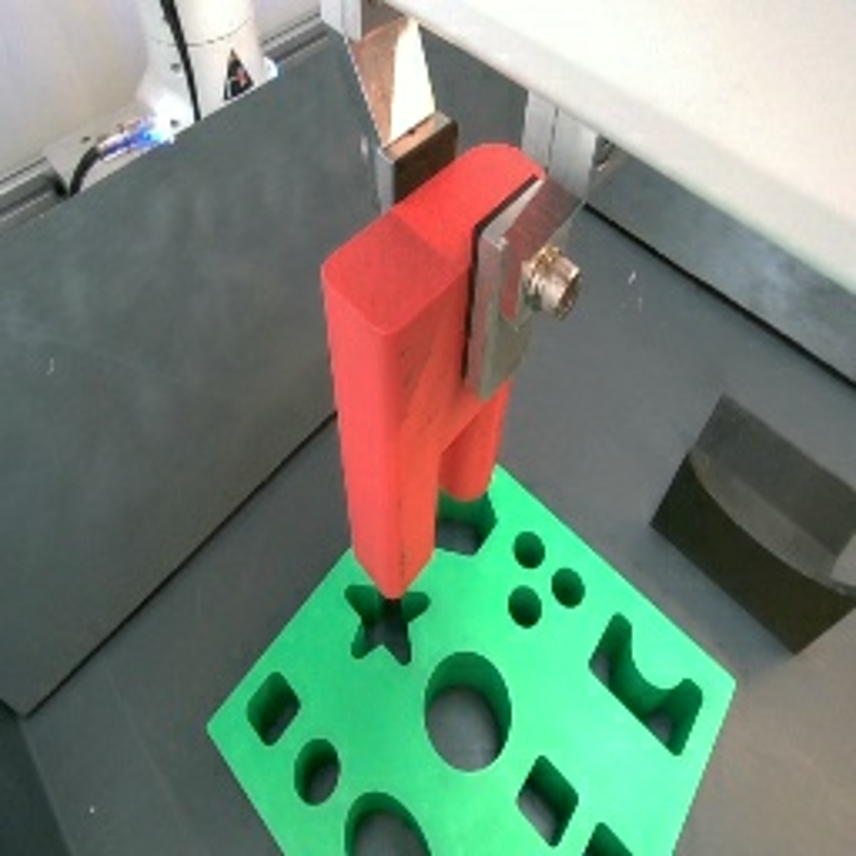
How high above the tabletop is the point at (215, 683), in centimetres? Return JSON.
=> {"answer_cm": 0.0}
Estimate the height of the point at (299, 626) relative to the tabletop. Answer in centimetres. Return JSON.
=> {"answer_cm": 5.0}
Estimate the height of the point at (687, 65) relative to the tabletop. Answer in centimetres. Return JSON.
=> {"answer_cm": 34.5}
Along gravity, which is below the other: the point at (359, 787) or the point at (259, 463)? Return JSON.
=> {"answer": "point at (259, 463)"}
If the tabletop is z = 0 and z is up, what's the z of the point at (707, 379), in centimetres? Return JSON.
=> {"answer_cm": 0.0}
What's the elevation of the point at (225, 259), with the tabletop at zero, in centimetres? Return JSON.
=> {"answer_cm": 10.9}
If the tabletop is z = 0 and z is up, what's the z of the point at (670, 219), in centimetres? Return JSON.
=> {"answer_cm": 2.8}
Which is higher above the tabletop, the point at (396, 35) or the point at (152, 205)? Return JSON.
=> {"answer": "point at (396, 35)"}
